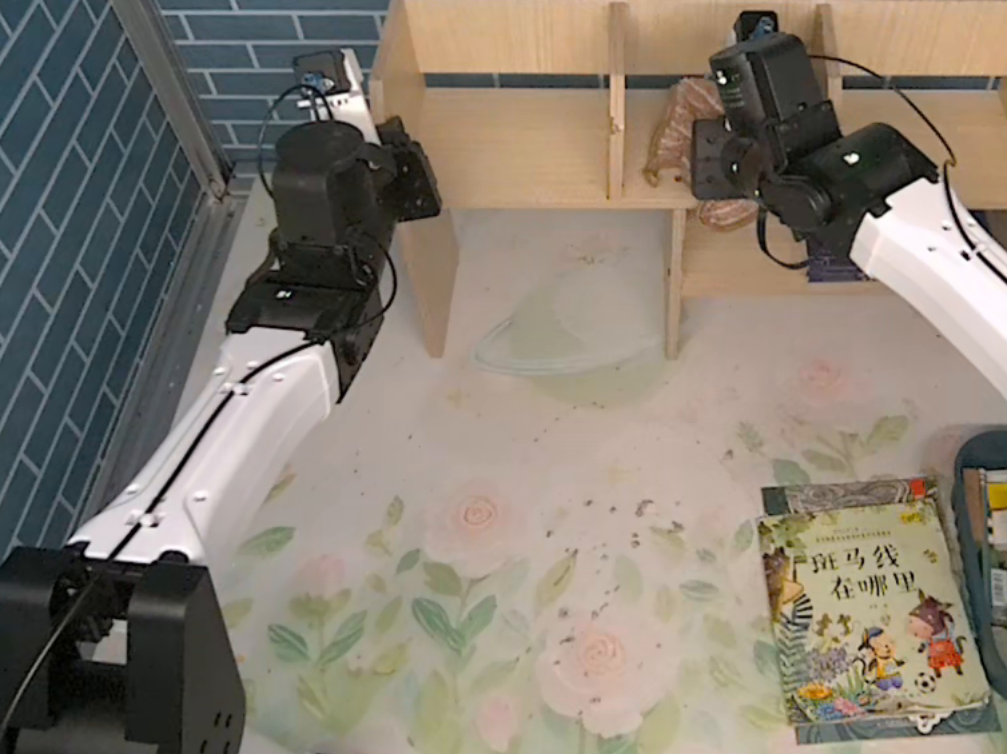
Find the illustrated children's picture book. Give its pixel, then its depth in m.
(879, 643), 0.851 m
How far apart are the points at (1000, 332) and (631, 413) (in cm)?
51.7
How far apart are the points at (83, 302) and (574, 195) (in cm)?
52.8
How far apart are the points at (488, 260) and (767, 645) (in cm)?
52.3
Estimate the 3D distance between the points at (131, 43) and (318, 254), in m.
0.616
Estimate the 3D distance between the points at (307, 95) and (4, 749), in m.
0.416
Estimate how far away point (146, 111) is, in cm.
112.2
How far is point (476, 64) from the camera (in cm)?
91.9
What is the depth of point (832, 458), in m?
0.985
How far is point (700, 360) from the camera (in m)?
1.061
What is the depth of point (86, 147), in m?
0.989
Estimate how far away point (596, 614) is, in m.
0.877
